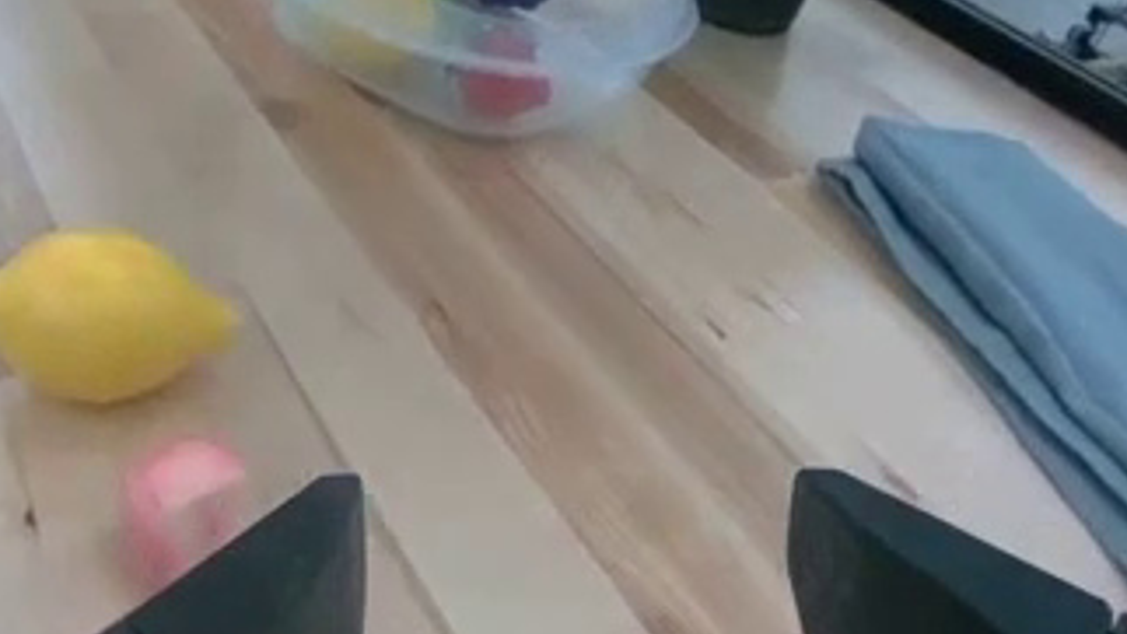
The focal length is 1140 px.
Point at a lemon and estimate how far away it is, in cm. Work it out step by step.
Location: (92, 309)
Opposite edges: (14, 369), (174, 263)
Size in the image = sqrt((174 - 14)^2 + (369 - 263)^2) = 192 px
Physical size ≈ 4.5 cm
Depth = focal length * physical size / size in the image = 1140 * 4.5 / 192 = 26.7 cm
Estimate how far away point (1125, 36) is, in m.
3.20
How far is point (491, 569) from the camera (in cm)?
27.2
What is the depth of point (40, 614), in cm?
23.9
